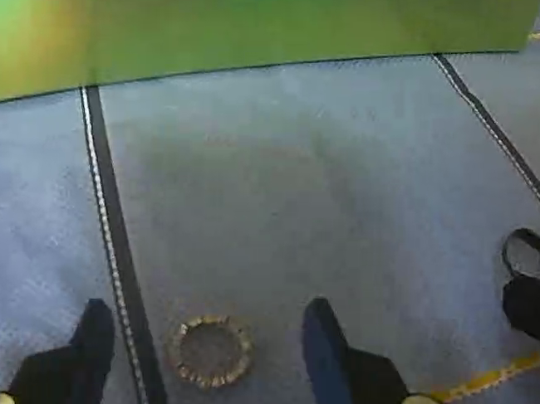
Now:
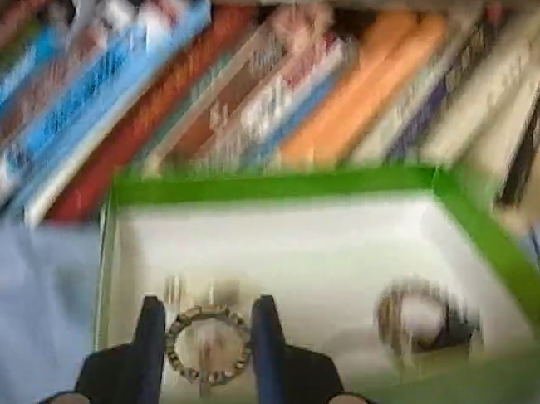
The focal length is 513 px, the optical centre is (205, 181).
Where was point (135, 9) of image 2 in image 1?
out of view
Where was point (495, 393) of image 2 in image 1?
[476, 9]
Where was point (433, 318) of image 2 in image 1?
out of view
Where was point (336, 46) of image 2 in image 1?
out of view
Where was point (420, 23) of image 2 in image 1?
out of view
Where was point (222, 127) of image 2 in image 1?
out of view
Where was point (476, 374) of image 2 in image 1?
out of view
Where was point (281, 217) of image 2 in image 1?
out of view
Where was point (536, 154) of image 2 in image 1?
out of view
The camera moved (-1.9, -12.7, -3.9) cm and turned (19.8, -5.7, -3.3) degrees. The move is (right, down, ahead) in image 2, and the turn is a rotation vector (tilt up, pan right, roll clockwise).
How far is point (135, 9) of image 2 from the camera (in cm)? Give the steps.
In image 1: out of view, so can't triangulate
Depth by eye ≈ 34.6 cm
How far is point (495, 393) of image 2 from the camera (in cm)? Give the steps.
In image 1: (476, 9)
Lens distortion: too large to triangulate
Depth by eye ≈ 25.0 cm
